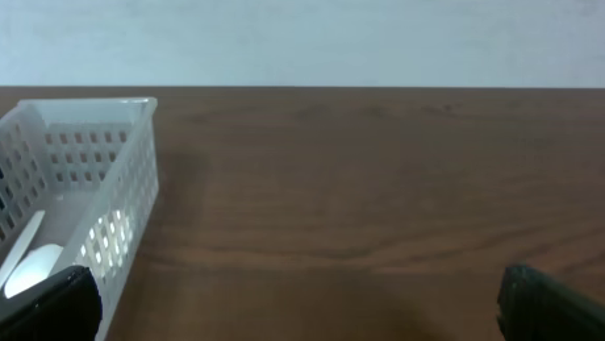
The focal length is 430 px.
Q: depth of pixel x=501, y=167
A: 44.9 cm.
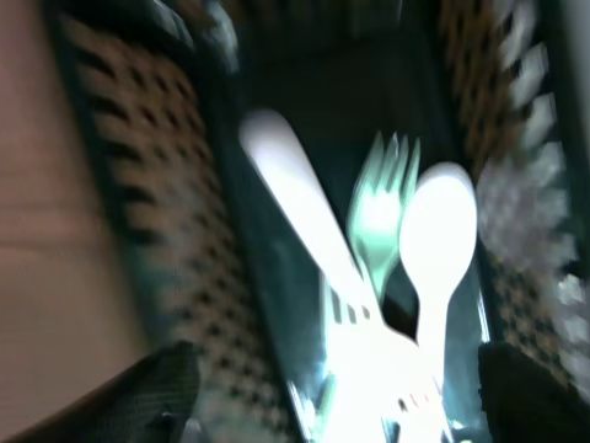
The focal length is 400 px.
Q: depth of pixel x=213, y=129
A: 17.4 cm.
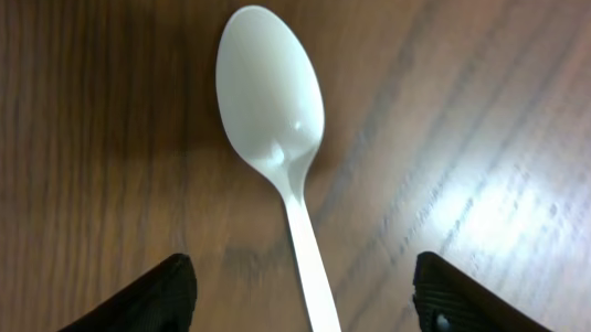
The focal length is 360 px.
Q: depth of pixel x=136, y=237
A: 15.1 cm.
